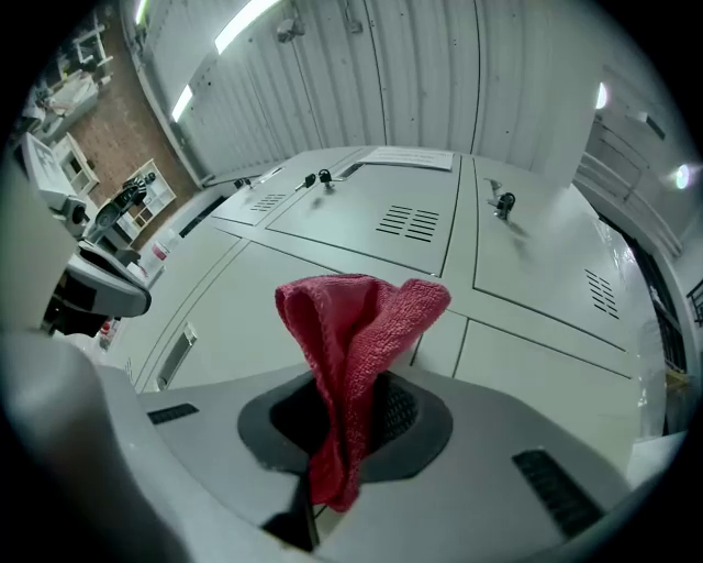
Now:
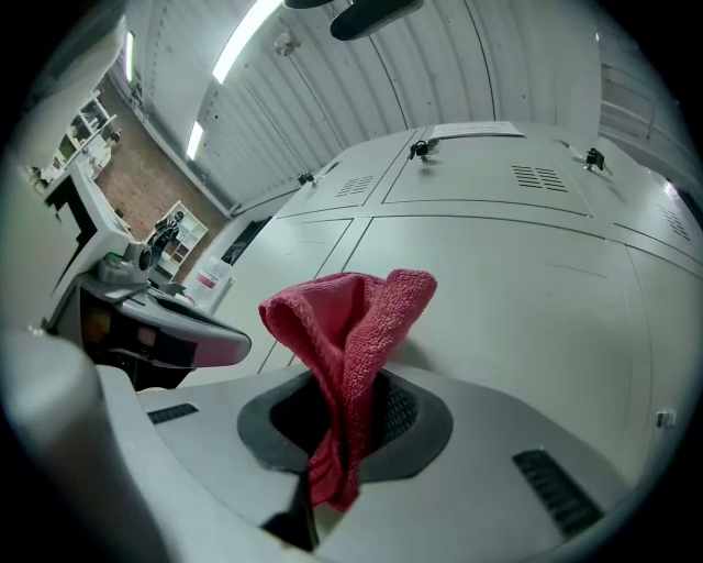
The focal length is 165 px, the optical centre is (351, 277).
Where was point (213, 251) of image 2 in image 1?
[177, 220]
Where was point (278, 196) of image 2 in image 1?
[250, 176]
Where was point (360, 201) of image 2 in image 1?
[259, 220]
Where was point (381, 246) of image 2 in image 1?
[241, 268]
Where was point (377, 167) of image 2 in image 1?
[296, 185]
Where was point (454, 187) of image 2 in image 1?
[321, 222]
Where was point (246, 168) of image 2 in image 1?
[226, 142]
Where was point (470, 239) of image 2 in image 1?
[289, 276]
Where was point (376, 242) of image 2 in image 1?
[241, 263]
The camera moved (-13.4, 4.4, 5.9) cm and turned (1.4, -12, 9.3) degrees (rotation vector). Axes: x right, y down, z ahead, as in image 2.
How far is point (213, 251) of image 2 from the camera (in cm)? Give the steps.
Match in image 1: (177, 220)
Lens distortion: too large to triangulate
Estimated depth ≈ 293.7 cm
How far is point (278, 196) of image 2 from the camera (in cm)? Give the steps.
Match in image 1: (250, 176)
Lens distortion: too large to triangulate
Estimated depth ≈ 255.9 cm
